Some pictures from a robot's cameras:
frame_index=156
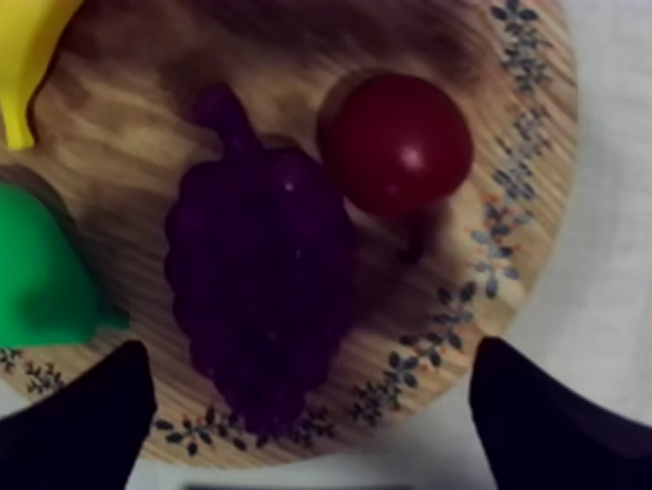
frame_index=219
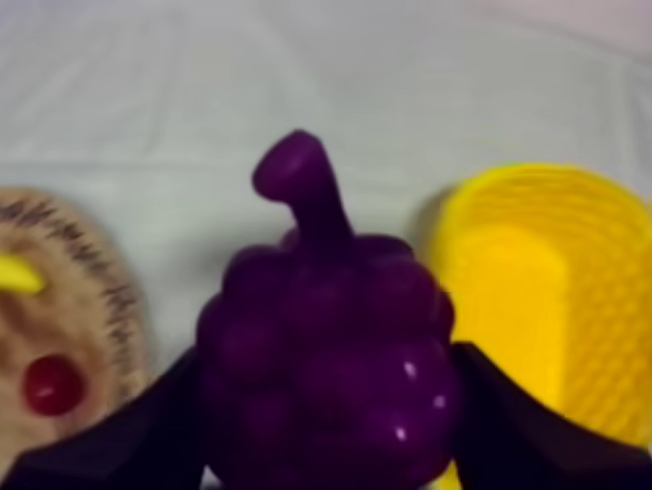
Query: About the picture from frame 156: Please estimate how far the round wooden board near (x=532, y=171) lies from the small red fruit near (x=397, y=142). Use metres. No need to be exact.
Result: 0.07
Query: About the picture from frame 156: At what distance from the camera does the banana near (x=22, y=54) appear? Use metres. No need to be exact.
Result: 0.15
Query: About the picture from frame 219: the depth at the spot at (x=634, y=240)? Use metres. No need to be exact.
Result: 0.33
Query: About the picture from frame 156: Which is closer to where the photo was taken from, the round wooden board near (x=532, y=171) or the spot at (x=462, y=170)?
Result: spot at (x=462, y=170)
